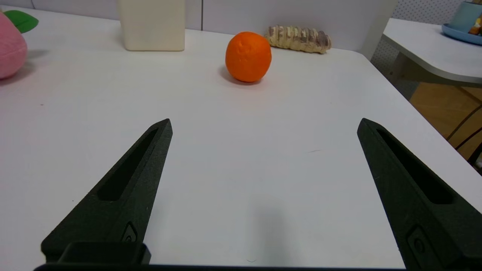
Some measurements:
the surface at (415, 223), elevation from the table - 12 centimetres
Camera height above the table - 18 centimetres
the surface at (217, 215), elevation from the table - 0 centimetres
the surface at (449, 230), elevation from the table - 13 centimetres
